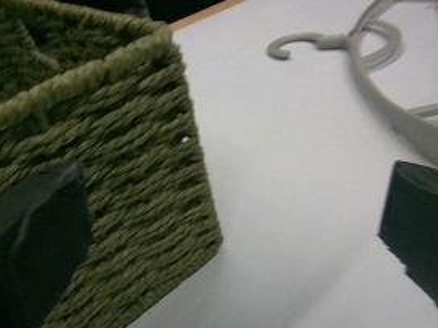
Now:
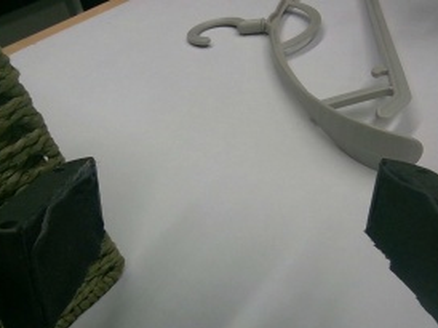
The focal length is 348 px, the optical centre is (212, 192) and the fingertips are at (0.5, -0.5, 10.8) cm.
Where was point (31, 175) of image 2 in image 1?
[175, 149]
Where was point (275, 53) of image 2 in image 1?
[356, 66]
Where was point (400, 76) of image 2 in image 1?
out of view
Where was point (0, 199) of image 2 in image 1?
[152, 166]
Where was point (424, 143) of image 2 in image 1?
out of view
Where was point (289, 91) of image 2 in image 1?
[370, 101]
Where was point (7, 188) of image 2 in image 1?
[159, 157]
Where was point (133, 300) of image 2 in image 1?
[229, 272]
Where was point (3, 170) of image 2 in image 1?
[159, 143]
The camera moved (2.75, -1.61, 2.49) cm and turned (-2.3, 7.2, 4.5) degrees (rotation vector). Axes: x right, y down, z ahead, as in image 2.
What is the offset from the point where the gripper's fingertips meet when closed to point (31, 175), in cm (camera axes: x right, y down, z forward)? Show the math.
Match in image 1: (175, 149)
Lens distortion: small
With the camera's turn undone = (175, 149) rotated by (2.3, -7.2, -4.5) degrees = (126, 138)
Shift in x = 126 − 31 = 95 px
Pixels from centre = 126 − 212 = -86 px
Depth = (focal length × move right − pixels from centre × move ahead) ÷ shift = (348 × 2.75 − (-86) × 2.49) ÷ 95 = (957 − (-214.14)) ÷ 95 = 1171.14 ÷ 95 = 12.3 cm
Right of the camera = (x − centre x) × depth ÷ focal length = (31 − 212) × 12.3 ÷ 348 = -6.4 cm
Down from the camera = (y − centre y) × depth ÷ focal length = (175 − 192) × 12.3 ÷ 348 = -0.6 cm
Offset = (right, down, depth) − fingertips = (-6.4, -0.6, 12.3) − (0.5, -0.5, 10.8) = (-6.9, -0.1, 1.5) cm
Between the fingers? no
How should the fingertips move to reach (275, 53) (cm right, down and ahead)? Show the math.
Match in image 1: (356, 66)
Lens distortion: small
With the camera's turn undone = (356, 66) rotated by (2.3, -7.2, -4.5) degrees = (299, 46)
Shift in x = 299 − 275 = 24 px
Pixels from centre = 299 − 212 = 87 px
Depth = (focal length × move right − pixels from centre × move ahead) ÷ shift = (348 × 2.75 − 87 × 2.49) ÷ 24 = (957 − 216.63) ÷ 24 = 740.37 ÷ 24 = 30.8 cm
Right of the camera = (x − centre x) × depth ÷ focal length = (275 − 212) × 30.8 ÷ 348 = 5.6 cm
Down from the camera = (y − centre y) × depth ÷ focal length = (53 − 192) × 30.8 ÷ 348 = -12.3 cm
Offset = (right, down, depth) − fingertips = (5.6, -12.3, 30.8) − (0.5, -0.5, 10.8) = (5.1, -11.8, 20.0) cm
Between the fingers? no
